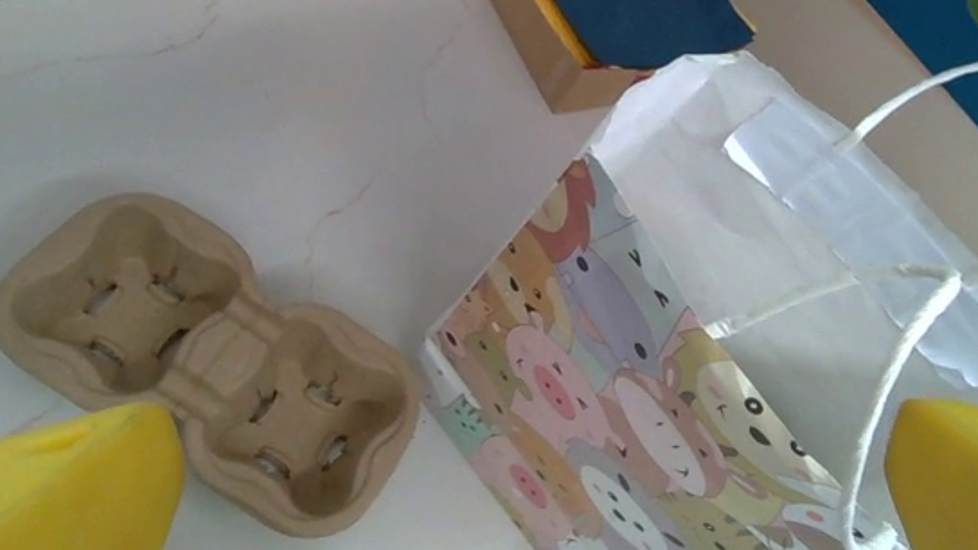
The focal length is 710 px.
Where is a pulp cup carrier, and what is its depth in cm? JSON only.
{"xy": [196, 356], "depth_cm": 35.4}
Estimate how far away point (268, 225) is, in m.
0.463
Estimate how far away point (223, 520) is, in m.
0.367
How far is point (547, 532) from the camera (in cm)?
39.3
